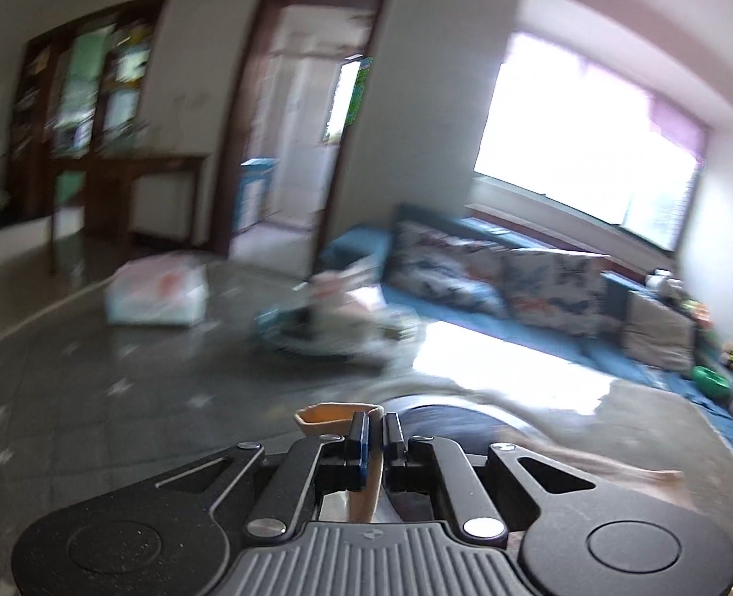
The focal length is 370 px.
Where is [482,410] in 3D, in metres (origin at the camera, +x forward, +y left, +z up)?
(0.438, -0.147, -0.140)

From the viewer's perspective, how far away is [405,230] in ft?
6.644

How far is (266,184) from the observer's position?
378.5cm

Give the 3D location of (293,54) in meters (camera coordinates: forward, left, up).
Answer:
(3.667, 0.863, 2.903)

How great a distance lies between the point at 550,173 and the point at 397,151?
141.2 cm

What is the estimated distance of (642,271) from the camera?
95.26 inches

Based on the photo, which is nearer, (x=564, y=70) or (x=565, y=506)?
(x=565, y=506)

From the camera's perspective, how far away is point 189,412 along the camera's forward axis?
0.316m

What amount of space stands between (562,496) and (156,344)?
45.2 cm

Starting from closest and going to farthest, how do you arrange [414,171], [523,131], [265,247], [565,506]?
[565,506], [414,171], [523,131], [265,247]

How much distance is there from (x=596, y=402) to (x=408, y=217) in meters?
1.711

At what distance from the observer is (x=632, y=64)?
2.020 m

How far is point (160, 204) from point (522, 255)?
7.846ft

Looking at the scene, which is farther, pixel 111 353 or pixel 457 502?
pixel 111 353

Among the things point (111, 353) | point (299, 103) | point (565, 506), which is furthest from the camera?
point (299, 103)

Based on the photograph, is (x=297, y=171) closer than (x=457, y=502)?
No

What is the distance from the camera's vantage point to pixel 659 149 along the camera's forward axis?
231.0cm

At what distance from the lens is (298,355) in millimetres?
443

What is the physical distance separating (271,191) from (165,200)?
7.198 feet

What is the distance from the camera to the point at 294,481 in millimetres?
77

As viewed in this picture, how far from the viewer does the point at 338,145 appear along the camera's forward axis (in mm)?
2134

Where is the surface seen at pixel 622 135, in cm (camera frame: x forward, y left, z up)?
(237.0, -213.2, 143.6)

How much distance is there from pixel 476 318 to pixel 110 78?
341.8 cm
